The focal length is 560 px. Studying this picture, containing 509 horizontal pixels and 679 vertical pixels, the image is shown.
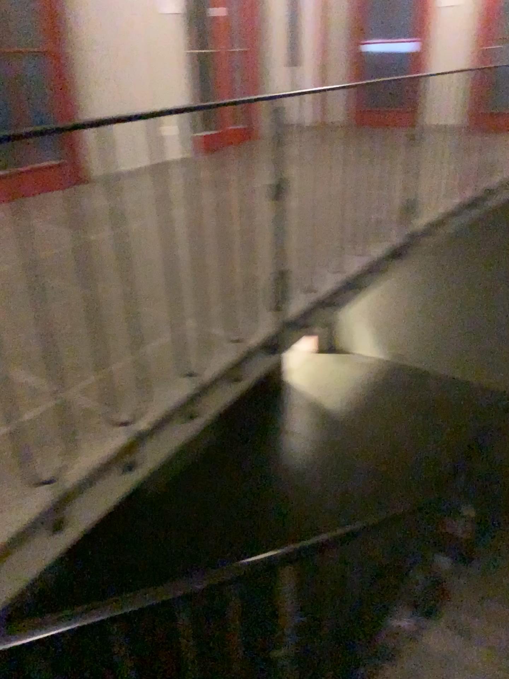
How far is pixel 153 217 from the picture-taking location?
4074 mm

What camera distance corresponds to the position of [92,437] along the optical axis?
70.7 inches

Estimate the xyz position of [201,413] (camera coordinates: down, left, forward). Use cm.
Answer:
(27, 17, 183)

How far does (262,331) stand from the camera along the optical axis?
2396 mm

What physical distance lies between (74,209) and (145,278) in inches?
74.1

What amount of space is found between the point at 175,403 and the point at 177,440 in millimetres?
204

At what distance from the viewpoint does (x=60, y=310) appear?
2.62 metres

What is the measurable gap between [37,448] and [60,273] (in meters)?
1.65

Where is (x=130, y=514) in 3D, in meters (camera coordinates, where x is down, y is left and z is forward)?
(0.55, 0.37, 1.69)

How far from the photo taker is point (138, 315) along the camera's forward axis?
253cm

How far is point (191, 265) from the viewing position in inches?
122

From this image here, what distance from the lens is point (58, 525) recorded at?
1.60m

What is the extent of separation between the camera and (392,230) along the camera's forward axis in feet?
12.1

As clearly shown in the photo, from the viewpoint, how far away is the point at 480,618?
3191 mm

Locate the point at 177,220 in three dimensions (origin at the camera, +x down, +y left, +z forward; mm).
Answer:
(-792, 536, 3979)

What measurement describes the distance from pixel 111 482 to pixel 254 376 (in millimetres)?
653

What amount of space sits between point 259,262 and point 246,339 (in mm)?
915
